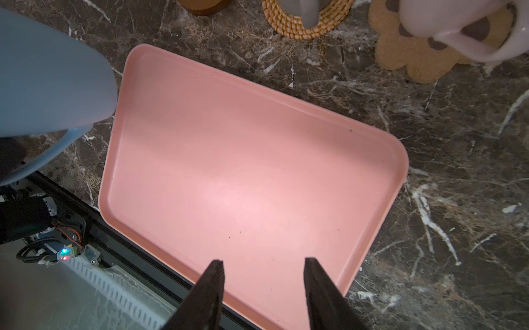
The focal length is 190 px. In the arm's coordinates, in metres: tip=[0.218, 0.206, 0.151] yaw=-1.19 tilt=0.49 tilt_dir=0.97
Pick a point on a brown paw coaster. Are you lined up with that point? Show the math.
Brown paw coaster: at (428, 58)
Spot straight below the gripper: (295, 200)
Offset right in the image ≈ 0.128 m
Offset up in the image ≈ 0.140 m
Image right, in the arm's axes = (cos(yaw), sin(yaw)) = (cos(-1.19), sin(-1.19)) = (0.372, -0.928)
Image up, in the arm's axes = (-sin(yaw), cos(yaw)) = (0.928, 0.372)
Move = offset right · image right + offset up · image up = 0.128 · (0.372, -0.928) + 0.140 · (0.928, 0.372) = (0.178, -0.067) m
Goal = tip + move = (0.218, 0.206) + (0.178, -0.067) = (0.396, 0.139) m
Length of the move = √(0.178² + (-0.067)²) = 0.190 m
Lined up (within 0.02 m)? 0.190 ≥ 0.02, so no
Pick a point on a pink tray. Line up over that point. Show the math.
Pink tray: at (245, 178)
Spot straight below the gripper: (295, 200)
Offset right in the image ≈ -0.065 m
Offset up in the image ≈ 0.024 m
Image right, in the arm's axes = (cos(yaw), sin(yaw)) = (cos(-1.19), sin(-1.19)) = (0.372, -0.928)
Image up, in the arm's axes = (-sin(yaw), cos(yaw)) = (0.928, 0.372)
Move = offset right · image right + offset up · image up = -0.065 · (0.372, -0.928) + 0.024 · (0.928, 0.372) = (-0.002, 0.069) m
Goal = tip + move = (0.218, 0.206) + (-0.002, 0.069) = (0.216, 0.275) m
Length of the move = √((-0.002)² + 0.069²) = 0.069 m
Lined up already (within 0.02 m)? 0.069 ≥ 0.02, so no
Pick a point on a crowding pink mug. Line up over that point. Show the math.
Crowding pink mug: at (436, 18)
Spot straight below the gripper: (295, 200)
Offset right in the image ≈ 0.113 m
Offset up in the image ≈ 0.153 m
Image right, in the arm's axes = (cos(yaw), sin(yaw)) = (cos(-1.19), sin(-1.19)) = (0.372, -0.928)
Image up, in the arm's axes = (-sin(yaw), cos(yaw)) = (0.928, 0.372)
Move = offset right · image right + offset up · image up = 0.113 · (0.372, -0.928) + 0.153 · (0.928, 0.372) = (0.184, -0.048) m
Goal = tip + move = (0.218, 0.206) + (0.184, -0.048) = (0.402, 0.158) m
Length of the move = √(0.184² + (-0.048)²) = 0.190 m
Lined up already (within 0.02 m)? 0.190 ≥ 0.02, so no
